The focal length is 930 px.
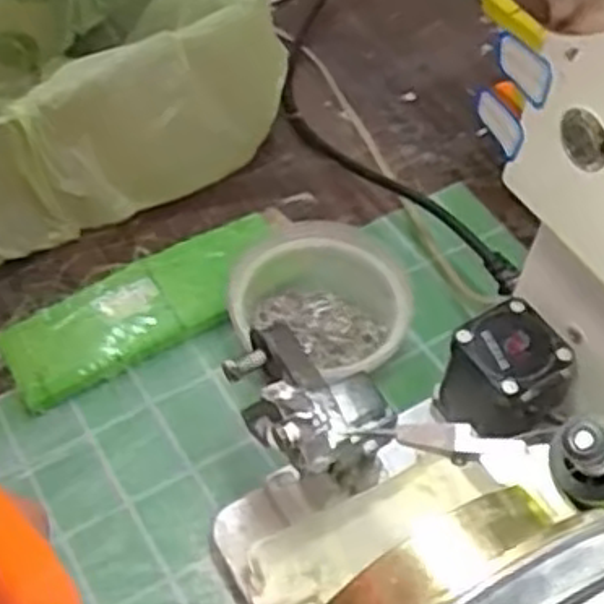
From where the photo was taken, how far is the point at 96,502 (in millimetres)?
489

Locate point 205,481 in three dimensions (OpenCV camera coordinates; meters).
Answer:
(-0.053, 0.098, 0.503)

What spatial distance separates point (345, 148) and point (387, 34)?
139 mm

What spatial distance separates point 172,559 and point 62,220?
22.7 cm

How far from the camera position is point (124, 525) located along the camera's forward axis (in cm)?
48.5

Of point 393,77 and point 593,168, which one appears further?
point 393,77

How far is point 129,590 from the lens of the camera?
0.465 meters

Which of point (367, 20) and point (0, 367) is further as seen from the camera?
point (367, 20)

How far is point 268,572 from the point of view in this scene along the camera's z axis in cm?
43.9

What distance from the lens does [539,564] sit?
0.268m

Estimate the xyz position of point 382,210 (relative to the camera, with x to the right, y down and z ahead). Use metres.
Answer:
(0.052, -0.059, 0.616)

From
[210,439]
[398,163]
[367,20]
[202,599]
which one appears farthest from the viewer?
[367,20]

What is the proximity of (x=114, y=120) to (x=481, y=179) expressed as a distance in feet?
0.811

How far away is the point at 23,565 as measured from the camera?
0.223 metres

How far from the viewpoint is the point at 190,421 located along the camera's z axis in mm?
522

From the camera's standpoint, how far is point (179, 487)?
502 mm

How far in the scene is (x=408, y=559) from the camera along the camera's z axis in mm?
279

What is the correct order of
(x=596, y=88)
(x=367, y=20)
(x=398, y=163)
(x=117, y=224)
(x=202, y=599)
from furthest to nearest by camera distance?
(x=367, y=20), (x=398, y=163), (x=117, y=224), (x=202, y=599), (x=596, y=88)

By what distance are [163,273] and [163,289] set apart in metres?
0.012

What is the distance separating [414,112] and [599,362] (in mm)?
299

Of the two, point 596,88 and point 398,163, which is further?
point 398,163

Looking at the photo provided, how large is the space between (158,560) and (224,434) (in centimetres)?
7.9

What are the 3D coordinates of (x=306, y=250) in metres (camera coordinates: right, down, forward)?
(0.002, -0.029, 0.535)
